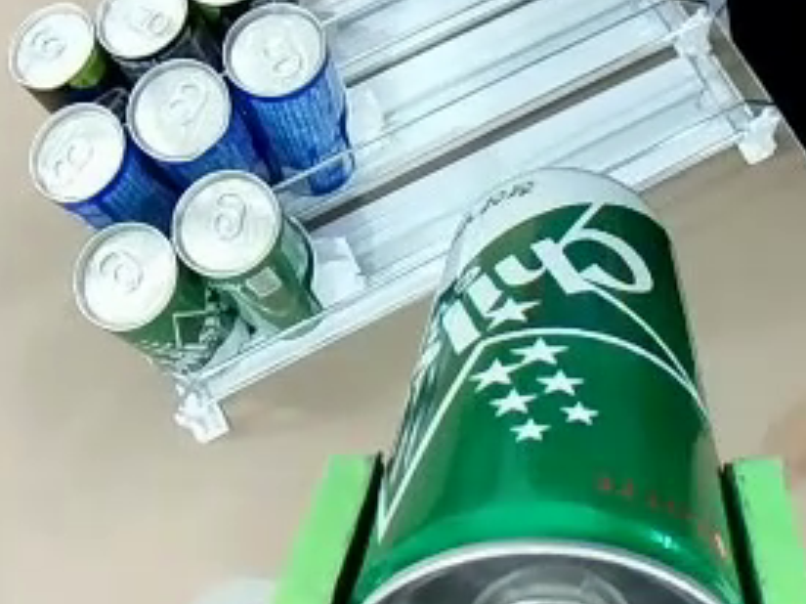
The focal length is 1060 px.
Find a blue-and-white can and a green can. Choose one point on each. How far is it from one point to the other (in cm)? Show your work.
Blue-and-white can: pixel (282, 71), depth: about 49.9 cm
Green can: pixel (235, 238), depth: about 47.2 cm
Offset in the image plane: about 8.2 cm
Depth offset = 49.9 - 47.2 = 2.7 cm
Straight-line distance = sqrt(offset in the image plane^2 + depth offset^2) = sqrt(8.2^2 + 2.7^2) = 8.6 cm
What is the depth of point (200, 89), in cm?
49.5
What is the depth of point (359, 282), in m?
0.594
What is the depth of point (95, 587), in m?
0.551
